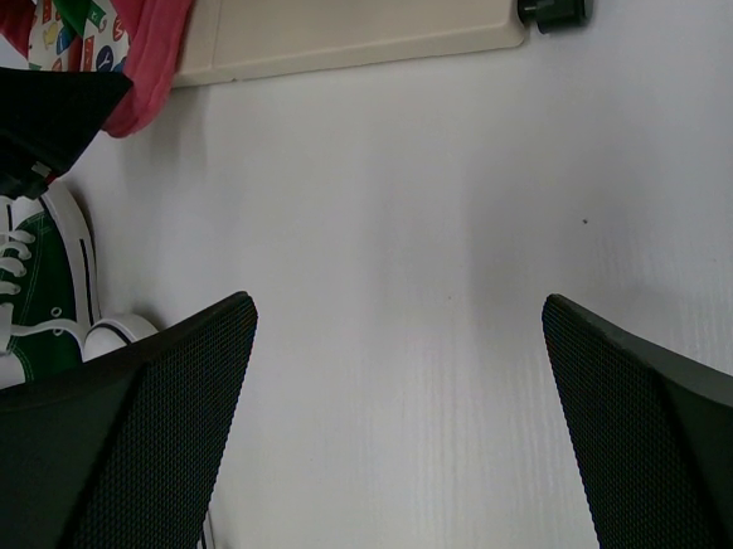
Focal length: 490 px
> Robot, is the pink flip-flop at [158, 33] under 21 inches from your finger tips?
yes
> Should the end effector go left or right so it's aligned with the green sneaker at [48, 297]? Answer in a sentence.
For alignment with the green sneaker at [48, 297], the direction of travel is left.
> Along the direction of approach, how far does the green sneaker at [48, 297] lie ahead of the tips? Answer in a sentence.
To be level with the green sneaker at [48, 297], the gripper must still advance 6.1 inches.
